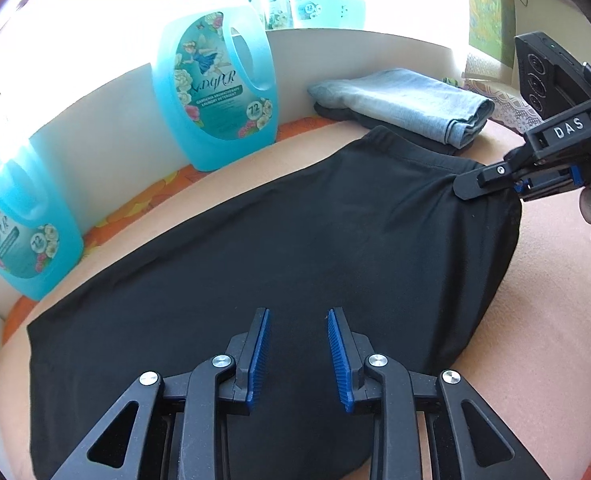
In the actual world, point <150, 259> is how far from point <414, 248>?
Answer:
21.0 cm.
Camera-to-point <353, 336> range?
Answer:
9.0 cm.
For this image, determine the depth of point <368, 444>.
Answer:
8.2 cm.
